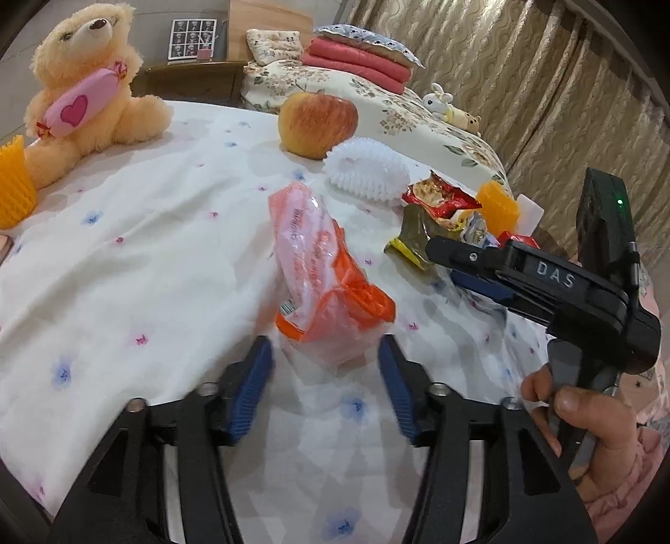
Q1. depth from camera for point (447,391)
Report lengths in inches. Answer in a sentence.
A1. Measured from the camera, point (447,391) is 2.9 in away.

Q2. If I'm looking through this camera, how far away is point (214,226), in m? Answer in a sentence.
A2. Seen from the camera, point (214,226) lies at a depth of 0.166 m.

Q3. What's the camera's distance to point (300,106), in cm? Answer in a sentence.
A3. The distance between the lens and point (300,106) is 22.6 cm.

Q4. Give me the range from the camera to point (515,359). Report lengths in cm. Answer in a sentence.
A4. From the lens, point (515,359) is about 17.0 cm away.

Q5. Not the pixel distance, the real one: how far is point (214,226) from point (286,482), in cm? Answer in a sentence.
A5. Point (214,226) and point (286,482) sit about 16.0 cm from each other.

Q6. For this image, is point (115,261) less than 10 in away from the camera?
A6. Yep.

